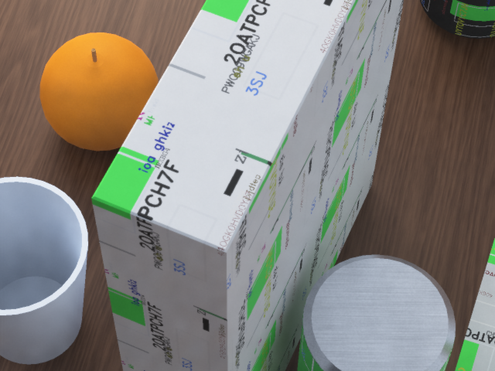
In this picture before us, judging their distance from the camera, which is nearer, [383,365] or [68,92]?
[383,365]

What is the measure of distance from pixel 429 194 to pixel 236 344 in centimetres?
27.5

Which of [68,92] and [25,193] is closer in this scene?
[25,193]

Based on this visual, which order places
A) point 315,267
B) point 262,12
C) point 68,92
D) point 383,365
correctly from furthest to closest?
point 68,92 > point 315,267 > point 383,365 > point 262,12

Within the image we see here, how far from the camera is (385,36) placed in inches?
25.88

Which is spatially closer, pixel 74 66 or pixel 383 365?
pixel 383 365

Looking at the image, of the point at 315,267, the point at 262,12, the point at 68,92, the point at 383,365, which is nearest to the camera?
the point at 262,12

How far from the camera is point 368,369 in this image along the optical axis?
25.56 inches

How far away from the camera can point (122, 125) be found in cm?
79.6

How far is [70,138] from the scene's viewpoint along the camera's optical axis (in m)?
0.806

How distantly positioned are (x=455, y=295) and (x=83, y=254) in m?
0.225

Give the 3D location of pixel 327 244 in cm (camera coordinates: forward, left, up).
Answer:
(73.7, -4.3, -3.2)

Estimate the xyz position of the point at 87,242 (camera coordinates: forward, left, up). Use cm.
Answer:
(70.2, 8.2, -2.9)

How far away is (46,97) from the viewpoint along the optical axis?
800 mm

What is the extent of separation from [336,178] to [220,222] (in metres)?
0.193

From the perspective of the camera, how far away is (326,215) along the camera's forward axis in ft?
2.275

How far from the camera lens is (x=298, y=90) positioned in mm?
524

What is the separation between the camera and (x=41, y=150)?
83.7 cm

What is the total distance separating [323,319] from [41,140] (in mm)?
258

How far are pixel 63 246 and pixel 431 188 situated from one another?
22.6 cm

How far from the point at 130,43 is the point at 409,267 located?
0.235m

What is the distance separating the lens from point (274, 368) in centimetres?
72.2

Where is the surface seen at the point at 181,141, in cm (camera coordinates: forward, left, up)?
(51.2, 2.5, 1.7)
